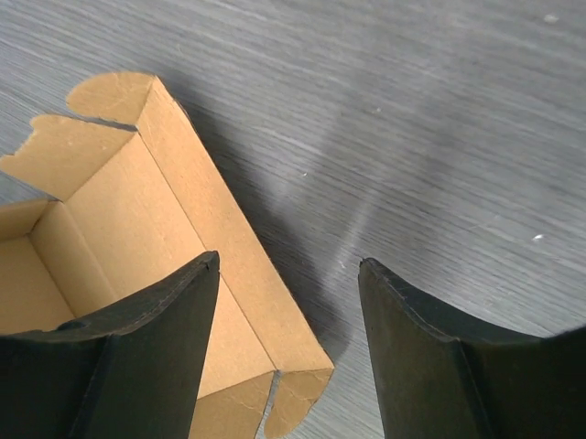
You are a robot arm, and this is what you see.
Of the surface at (x=256, y=28) and the surface at (x=175, y=240), the one with the larger depth is the surface at (x=175, y=240).
The direct distance between the surface at (x=175, y=240) and the surface at (x=478, y=188) works out to 175 millimeters.
From the viewpoint of this photo, the surface at (x=329, y=83) is 177 millimeters away.
The camera depth at the surface at (x=303, y=163) is 189 millimeters.
The surface at (x=478, y=188) has a depth from the camera of 163 millimeters.
